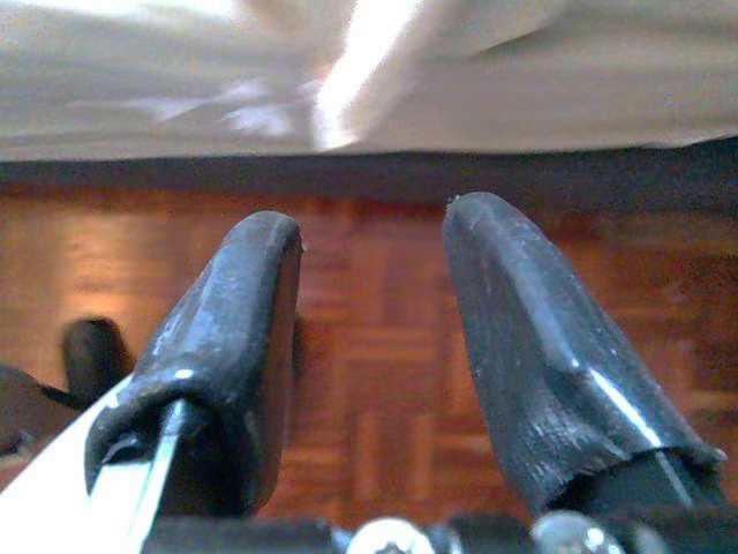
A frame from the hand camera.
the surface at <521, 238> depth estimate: 7 cm
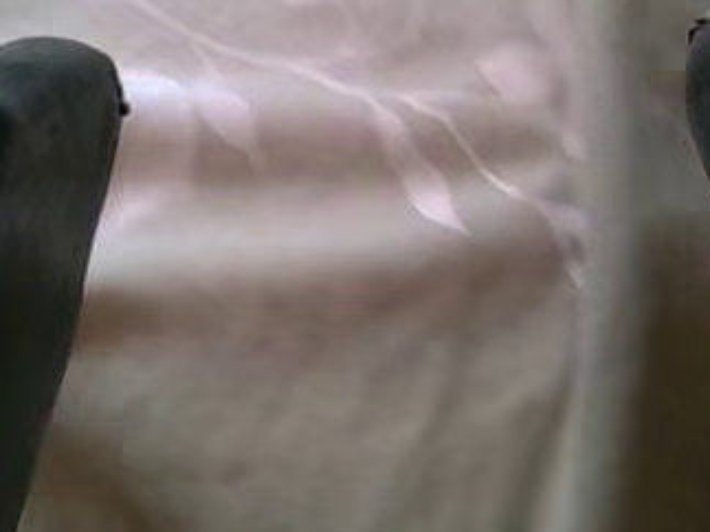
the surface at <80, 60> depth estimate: 9 cm
